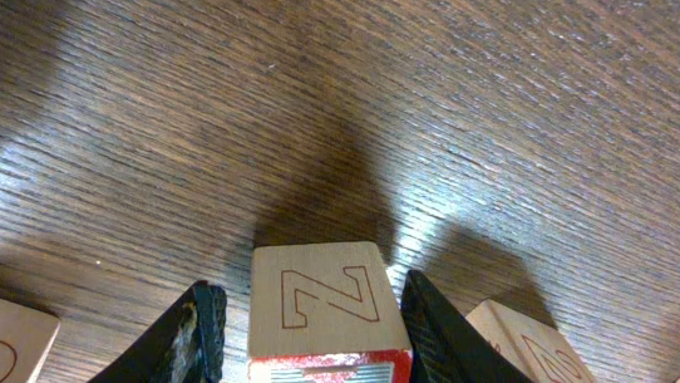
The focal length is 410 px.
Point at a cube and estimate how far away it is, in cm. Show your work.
Location: (328, 333)
Edge pixels: (250, 312), (399, 312)
Apparent size = 399 − 250 = 149 px
Physical size ≈ 2.9 cm
Distance from the camera = focal length × physical size ÷ apparent size = 410 × 2.9 ÷ 149 = 8.0 cm
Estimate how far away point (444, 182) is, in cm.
9.3
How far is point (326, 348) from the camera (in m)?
0.075
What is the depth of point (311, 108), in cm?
8.4
